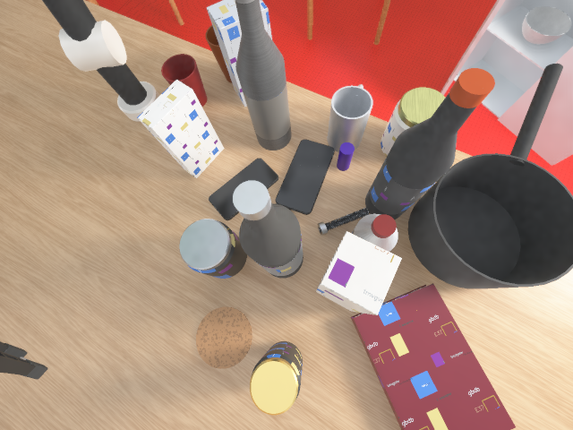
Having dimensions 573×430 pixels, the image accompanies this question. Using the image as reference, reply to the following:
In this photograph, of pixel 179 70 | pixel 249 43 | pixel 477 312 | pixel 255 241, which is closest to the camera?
pixel 255 241

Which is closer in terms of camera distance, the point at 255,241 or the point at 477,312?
the point at 255,241

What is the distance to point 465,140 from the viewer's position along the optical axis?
50.75 inches

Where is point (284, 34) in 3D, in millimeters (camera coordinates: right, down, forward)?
(-13, -1072, 1596)

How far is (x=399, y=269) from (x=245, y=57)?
425 millimetres

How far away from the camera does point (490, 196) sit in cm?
50.7

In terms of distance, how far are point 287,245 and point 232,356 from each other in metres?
0.271

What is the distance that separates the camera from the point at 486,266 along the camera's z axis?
18.46 inches

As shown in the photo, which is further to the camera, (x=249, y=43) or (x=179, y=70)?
(x=179, y=70)

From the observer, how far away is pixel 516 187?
45.4 centimetres

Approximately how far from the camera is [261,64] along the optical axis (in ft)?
1.259

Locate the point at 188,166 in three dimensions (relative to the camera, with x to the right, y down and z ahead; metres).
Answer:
(-0.192, -0.096, 0.527)

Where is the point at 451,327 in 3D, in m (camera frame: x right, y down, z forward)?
(0.258, 0.175, 0.419)

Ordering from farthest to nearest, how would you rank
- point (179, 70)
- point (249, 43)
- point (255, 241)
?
point (179, 70), point (249, 43), point (255, 241)

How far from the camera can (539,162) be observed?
1.225 meters

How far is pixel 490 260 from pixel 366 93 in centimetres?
36.5

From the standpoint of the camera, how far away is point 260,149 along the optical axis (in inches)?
22.95

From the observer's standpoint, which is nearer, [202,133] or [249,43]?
[249,43]

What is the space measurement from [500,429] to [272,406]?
334 mm

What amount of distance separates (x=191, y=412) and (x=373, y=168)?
0.544 m

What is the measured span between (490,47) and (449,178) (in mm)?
1384

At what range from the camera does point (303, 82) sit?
147.2 centimetres

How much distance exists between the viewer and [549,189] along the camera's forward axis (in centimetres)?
41.0
